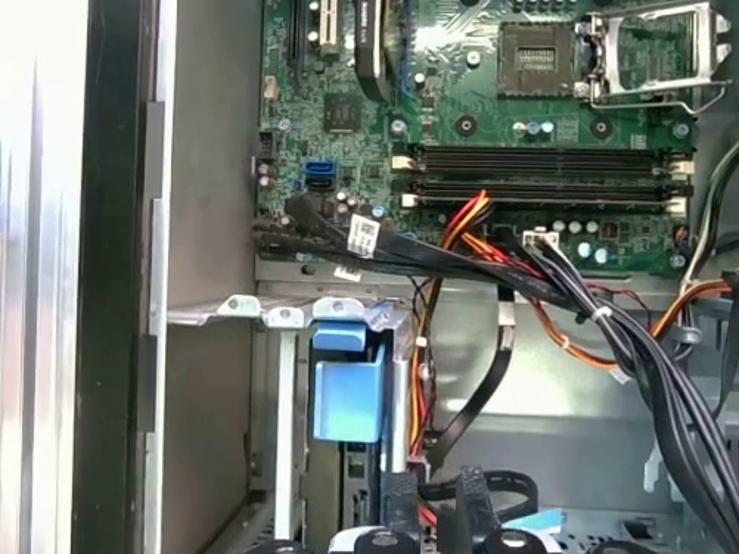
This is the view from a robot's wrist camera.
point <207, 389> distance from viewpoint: 11.4 in
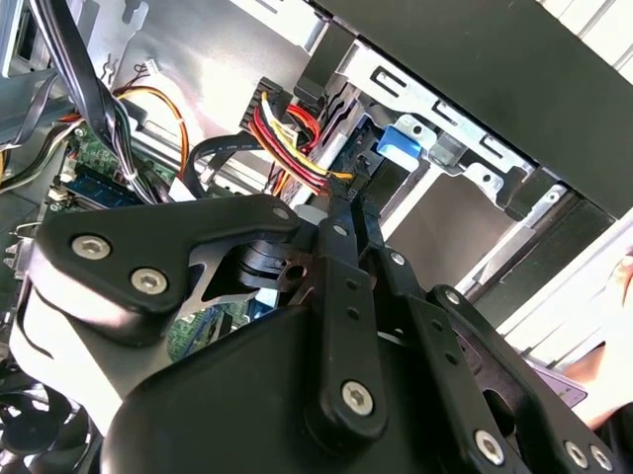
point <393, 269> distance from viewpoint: 4.6 in
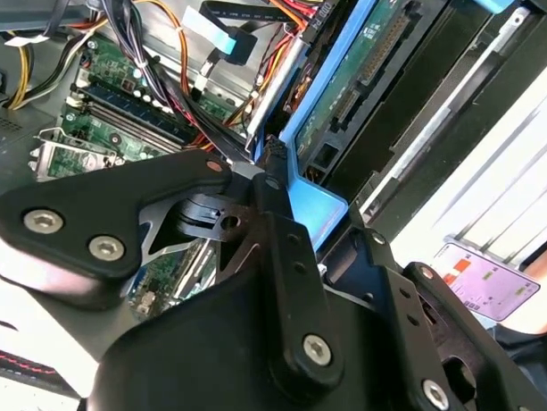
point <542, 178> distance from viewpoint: 15.0 in
